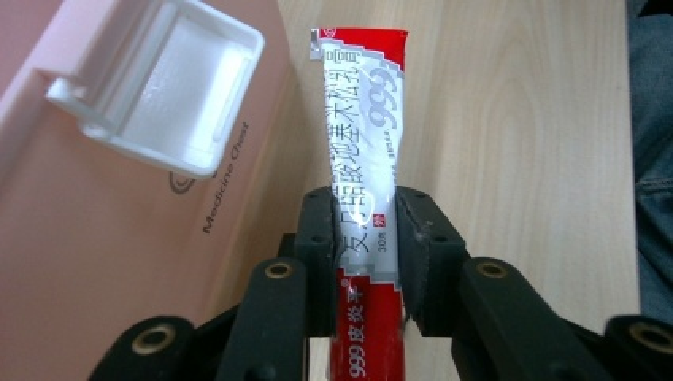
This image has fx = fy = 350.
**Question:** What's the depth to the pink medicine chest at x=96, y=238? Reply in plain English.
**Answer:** The camera is separated from the pink medicine chest at x=96, y=238 by 3.5 in.

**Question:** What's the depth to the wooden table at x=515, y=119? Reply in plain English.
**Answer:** The camera is separated from the wooden table at x=515, y=119 by 7.6 in.

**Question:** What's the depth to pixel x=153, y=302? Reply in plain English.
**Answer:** The camera is separated from pixel x=153, y=302 by 4.7 in.

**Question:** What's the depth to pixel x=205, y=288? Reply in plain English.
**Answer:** The camera is separated from pixel x=205, y=288 by 6.3 in.

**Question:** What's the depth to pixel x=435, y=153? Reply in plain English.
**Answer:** The camera is separated from pixel x=435, y=153 by 7.5 in.

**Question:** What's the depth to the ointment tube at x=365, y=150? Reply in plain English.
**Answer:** The camera is separated from the ointment tube at x=365, y=150 by 3.6 in.

